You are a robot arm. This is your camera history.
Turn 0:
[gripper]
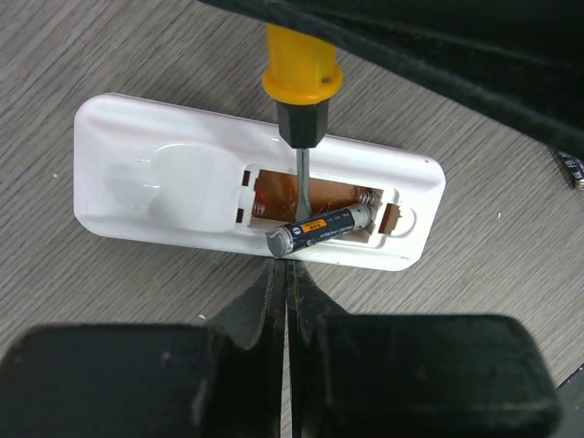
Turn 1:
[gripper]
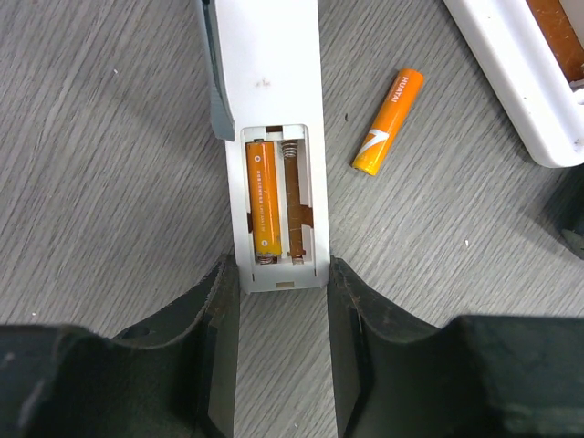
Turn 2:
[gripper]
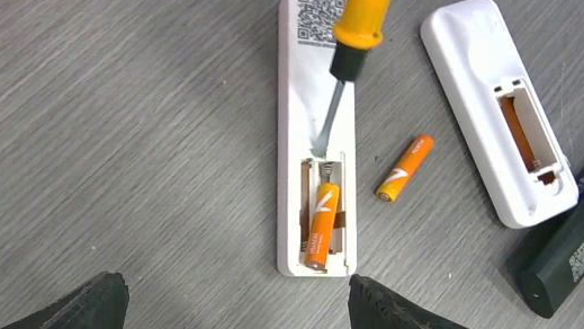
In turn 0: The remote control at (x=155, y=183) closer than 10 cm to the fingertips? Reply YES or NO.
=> YES
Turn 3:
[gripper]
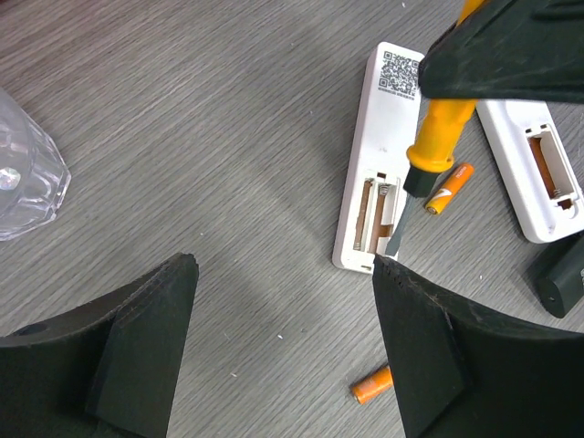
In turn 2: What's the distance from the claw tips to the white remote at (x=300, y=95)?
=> 11.1 cm
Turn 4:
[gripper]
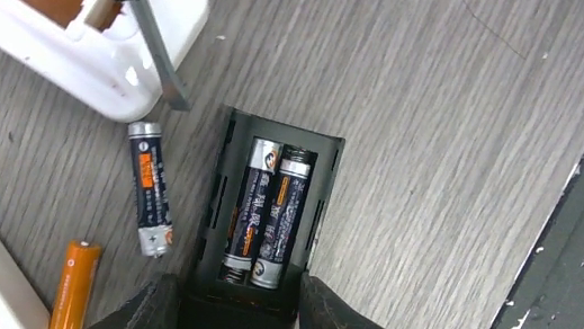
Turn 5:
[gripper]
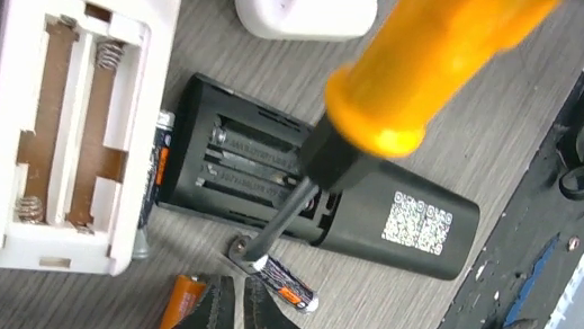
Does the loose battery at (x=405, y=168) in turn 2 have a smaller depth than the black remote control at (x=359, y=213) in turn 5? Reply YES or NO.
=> NO
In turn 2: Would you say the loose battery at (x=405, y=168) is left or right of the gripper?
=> Right
